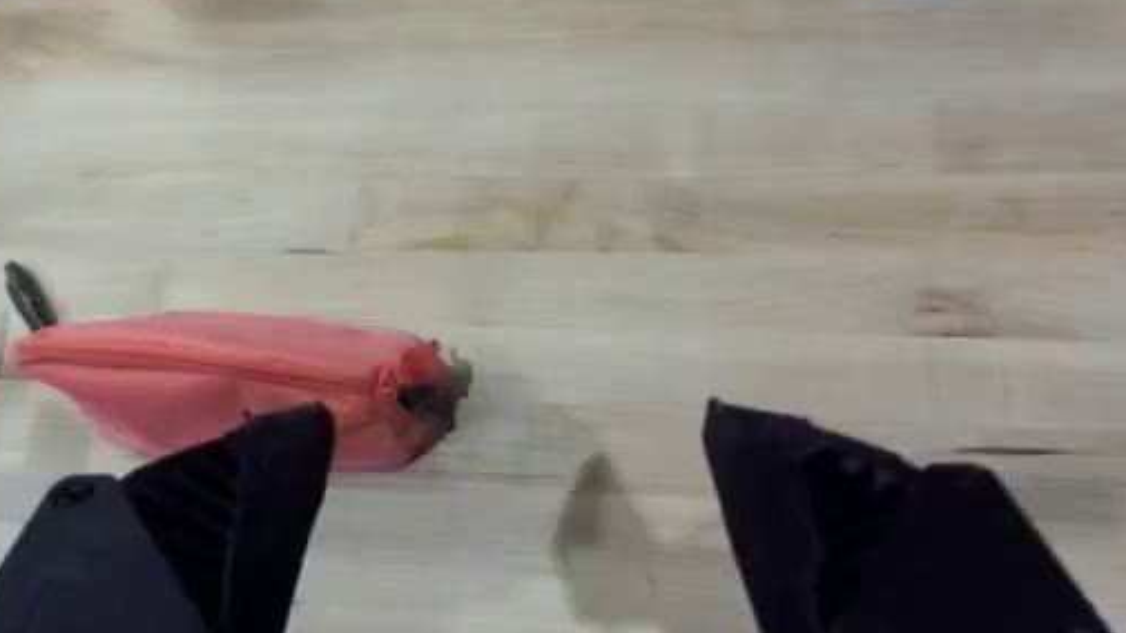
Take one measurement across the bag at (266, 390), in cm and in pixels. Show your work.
Real size ≈ 23.8 cm
Endpoints: (14, 346), (453, 423)
Apparent size = √((453 − 14)² + (423 − 346)²) = 446 px
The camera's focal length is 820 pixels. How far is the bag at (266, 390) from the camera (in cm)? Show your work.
Distance = focal length × real size ÷ apparent size = 820 × 23.8 ÷ 446 = 43.8 cm
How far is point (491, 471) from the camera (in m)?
0.459
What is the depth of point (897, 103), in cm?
45.3
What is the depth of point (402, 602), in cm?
45.6
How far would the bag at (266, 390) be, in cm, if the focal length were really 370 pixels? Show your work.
Distance = focal length × real size ÷ apparent size = 370 × 23.8 ÷ 446 = 19.7 cm
